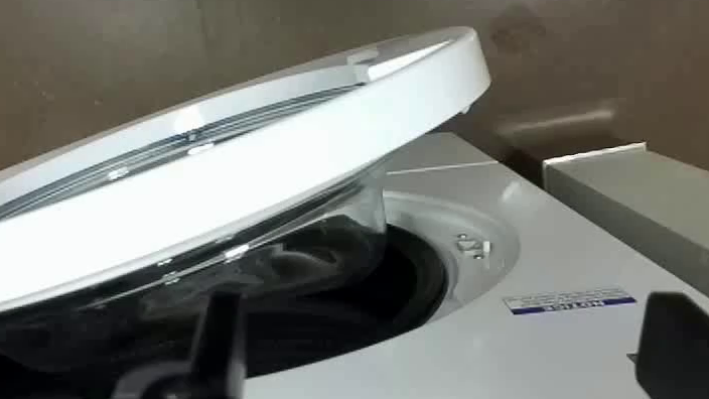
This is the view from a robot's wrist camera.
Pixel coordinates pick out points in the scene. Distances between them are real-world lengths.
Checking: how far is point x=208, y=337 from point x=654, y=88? About 85.6 cm.
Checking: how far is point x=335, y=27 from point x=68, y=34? About 29.9 cm.
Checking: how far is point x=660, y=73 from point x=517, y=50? About 16.9 cm.
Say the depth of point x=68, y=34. Roughly 81.7 cm.
